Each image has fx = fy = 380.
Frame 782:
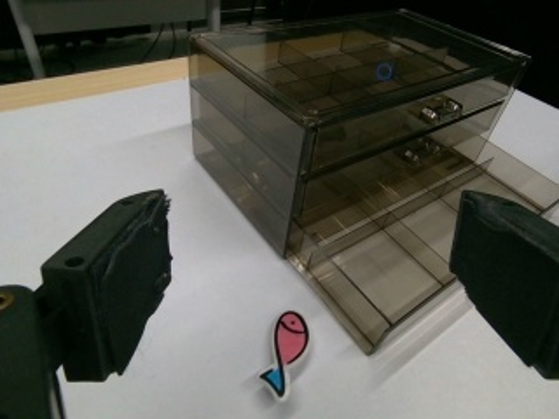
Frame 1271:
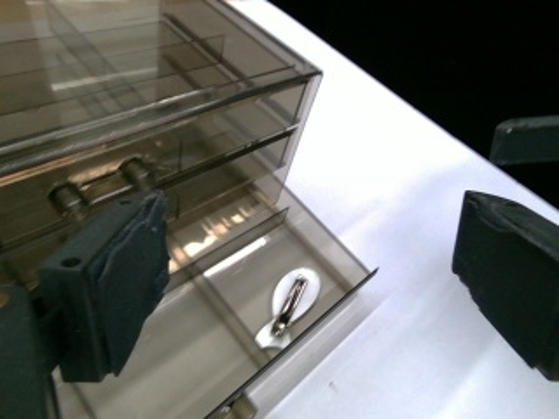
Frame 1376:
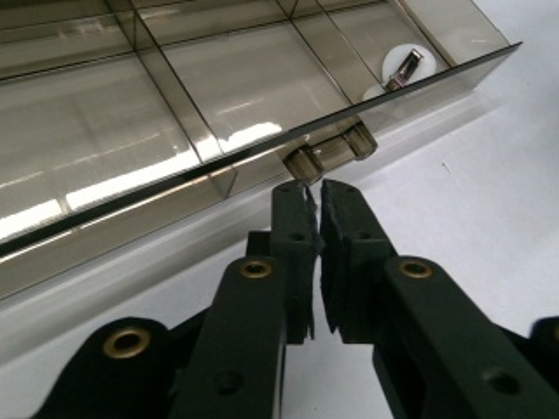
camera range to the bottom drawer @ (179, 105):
13.7 centimeters
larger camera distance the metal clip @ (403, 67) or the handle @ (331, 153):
the metal clip
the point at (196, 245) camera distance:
11.7 centimeters
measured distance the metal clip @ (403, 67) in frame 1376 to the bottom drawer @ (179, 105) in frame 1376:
11.1 centimeters
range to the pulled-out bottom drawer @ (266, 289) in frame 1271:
22.3 centimeters
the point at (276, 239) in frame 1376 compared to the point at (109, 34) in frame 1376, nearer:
the point at (276, 239) in frame 1376
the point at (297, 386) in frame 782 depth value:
19.7 centimeters
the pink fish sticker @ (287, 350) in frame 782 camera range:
20.4 centimeters
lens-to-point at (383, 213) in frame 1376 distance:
14.3 centimeters
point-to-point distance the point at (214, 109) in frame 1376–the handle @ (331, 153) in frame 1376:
4.8 centimeters
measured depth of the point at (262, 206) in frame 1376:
12.9 centimeters
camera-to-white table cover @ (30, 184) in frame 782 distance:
28.5 centimeters
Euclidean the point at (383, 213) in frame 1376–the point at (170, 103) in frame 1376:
8.8 centimeters
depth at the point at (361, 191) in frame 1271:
29.6 centimeters
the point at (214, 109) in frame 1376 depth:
14.1 centimeters
